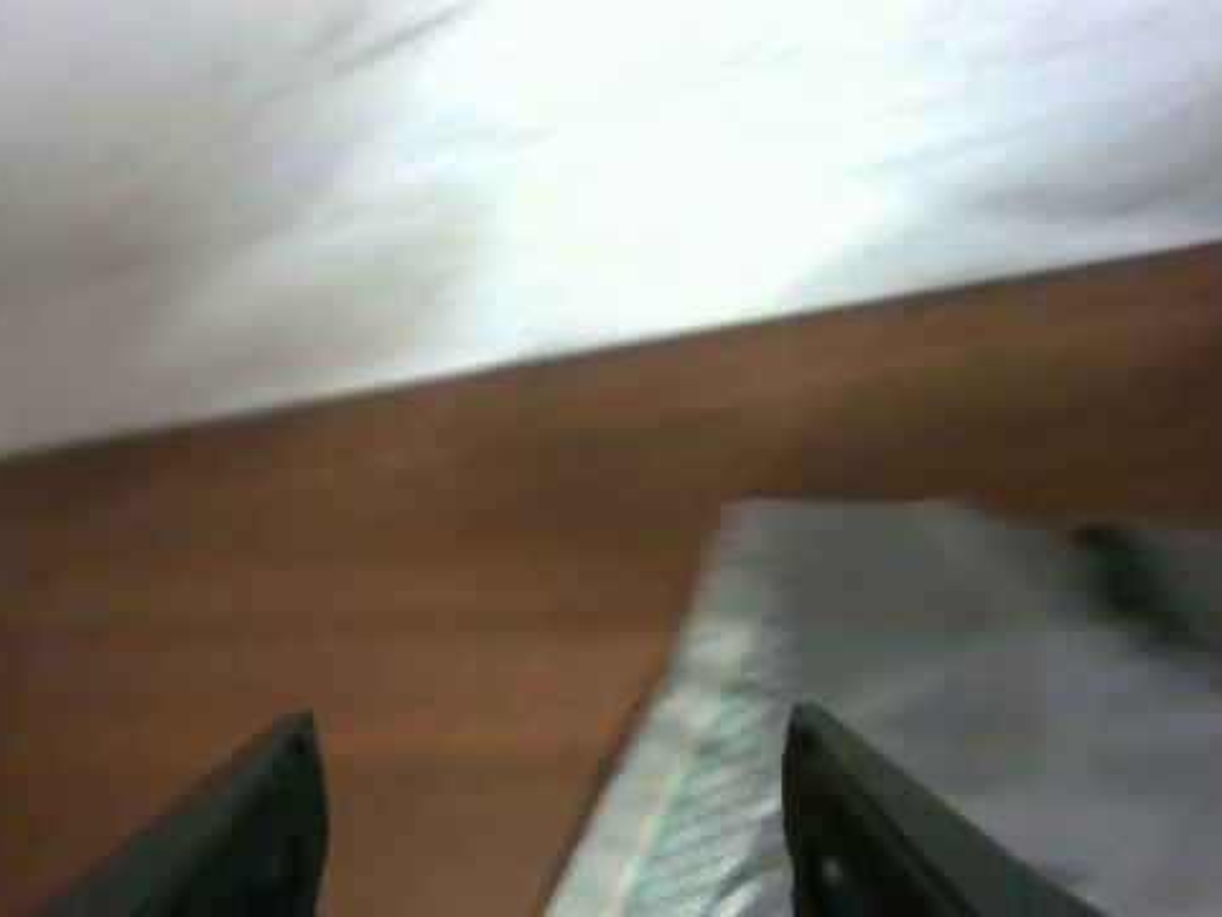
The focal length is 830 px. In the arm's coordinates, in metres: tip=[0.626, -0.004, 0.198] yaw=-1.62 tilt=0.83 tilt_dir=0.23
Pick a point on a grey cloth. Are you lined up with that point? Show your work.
Grey cloth: pixel (1154, 755)
Where the gripper would land if it went straight down: (727, 748)
Gap right in the image ≈ 0.125 m
Gap up in the image ≈ -0.002 m
Image right, in the arm's axes = (cos(yaw), sin(yaw)) = (cos(-1.62), sin(-1.62)) = (-0.049, -0.999)
Image up, in the arm's axes = (-sin(yaw), cos(yaw)) = (0.999, -0.049)
Move = gap right · image right + gap up · image up = 0.125 · (-0.049, -0.999) + (-0.002) · (0.999, -0.049) = (-0.008, -0.125) m
Target = tip + move = (0.626, -0.004) + (-0.008, -0.125) = (0.618, -0.129) m
Length of the move = √((-0.008)² + (-0.125)²) = 0.125 m
Lined up (within 0.02 m)? 0.125 ≥ 0.02, so no
